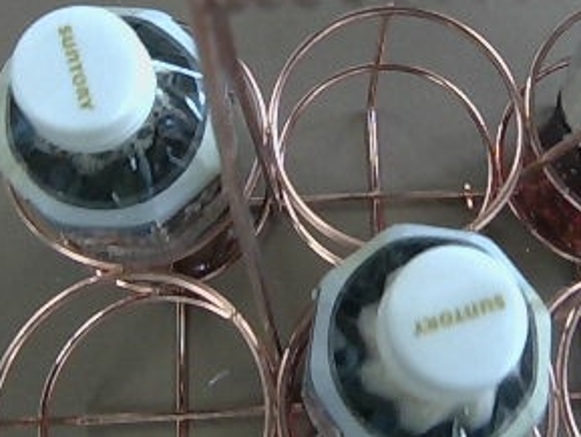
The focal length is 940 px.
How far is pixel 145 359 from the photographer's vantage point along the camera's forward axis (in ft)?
1.351

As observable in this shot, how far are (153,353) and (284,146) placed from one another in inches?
4.23

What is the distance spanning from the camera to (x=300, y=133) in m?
0.432

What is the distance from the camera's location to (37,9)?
0.446 metres

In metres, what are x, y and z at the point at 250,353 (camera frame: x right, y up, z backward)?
(-0.017, -0.057, -0.411)

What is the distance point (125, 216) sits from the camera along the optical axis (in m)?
0.249

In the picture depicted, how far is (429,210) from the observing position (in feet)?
1.388

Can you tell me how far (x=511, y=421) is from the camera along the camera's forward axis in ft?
0.756

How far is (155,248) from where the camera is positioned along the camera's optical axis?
0.958ft

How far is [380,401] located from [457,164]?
22.3 cm

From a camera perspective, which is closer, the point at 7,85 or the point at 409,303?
the point at 409,303

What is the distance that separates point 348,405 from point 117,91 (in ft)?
0.300

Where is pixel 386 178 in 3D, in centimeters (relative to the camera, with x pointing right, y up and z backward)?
(4.4, 1.8, -42.7)

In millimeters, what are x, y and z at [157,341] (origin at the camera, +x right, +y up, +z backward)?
(-57, -52, -413)

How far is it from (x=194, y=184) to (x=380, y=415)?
7.8 cm

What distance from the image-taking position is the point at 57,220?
0.817ft

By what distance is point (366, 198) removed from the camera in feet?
1.393

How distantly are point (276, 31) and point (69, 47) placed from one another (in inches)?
9.54

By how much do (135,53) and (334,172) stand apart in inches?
8.87
